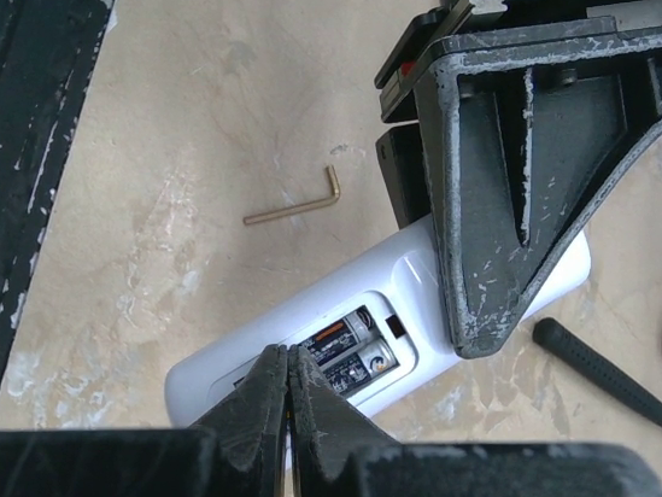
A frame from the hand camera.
depth from camera for the spot at (475, 17)
(in meters) Answer in a sentence.

I'd estimate 0.131 m.

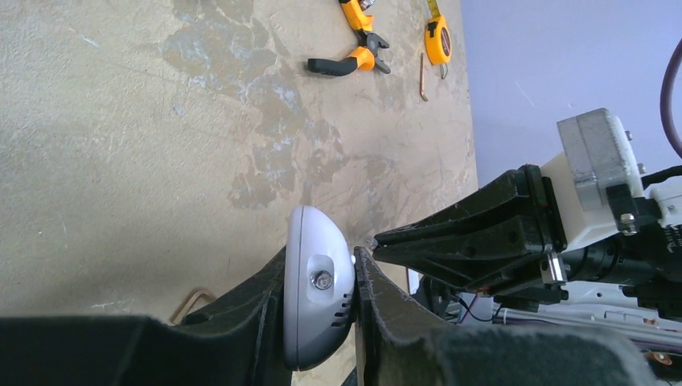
depth from camera for the spot at (257, 299)
(in meters) Answer in a sentence.

I'd estimate 0.086 m.

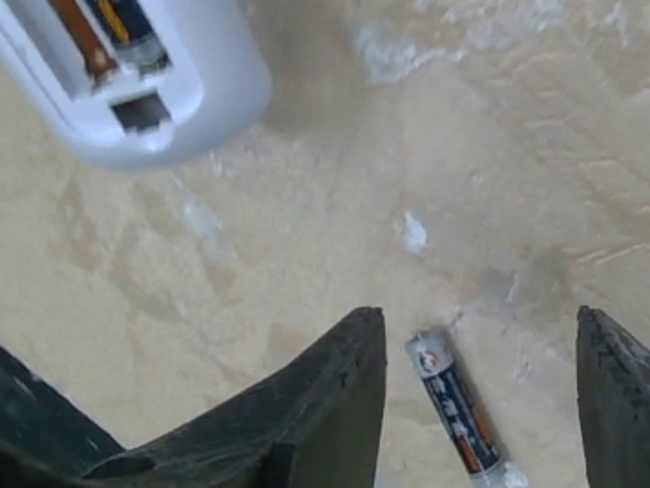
depth from camera for the spot at (406, 116)
(in meters) Answer in a sentence.

I'd estimate 0.202 m.

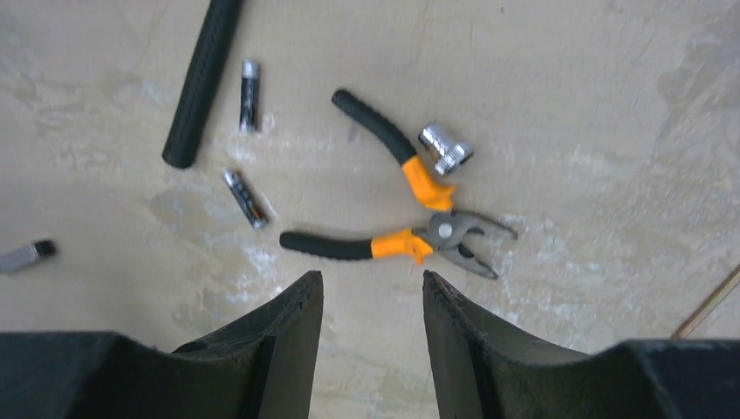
depth from camera for the spot at (353, 402)
(in meters) Answer in a sentence.

I'd estimate 0.267 m.

